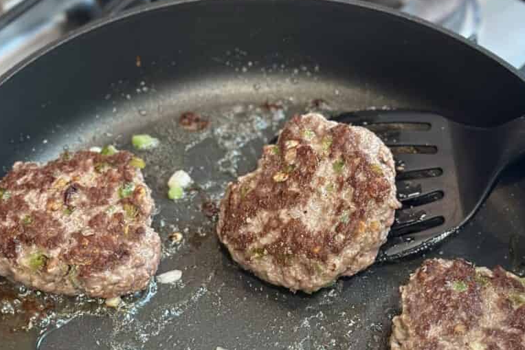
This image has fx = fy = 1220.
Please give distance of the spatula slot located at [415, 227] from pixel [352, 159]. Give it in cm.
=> 5.1cm
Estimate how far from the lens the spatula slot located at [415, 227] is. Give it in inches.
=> 25.3in
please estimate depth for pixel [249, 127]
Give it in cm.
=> 69.8cm
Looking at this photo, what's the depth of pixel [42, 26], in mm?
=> 736mm
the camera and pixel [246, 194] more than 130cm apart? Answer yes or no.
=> No
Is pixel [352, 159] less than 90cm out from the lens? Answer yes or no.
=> Yes
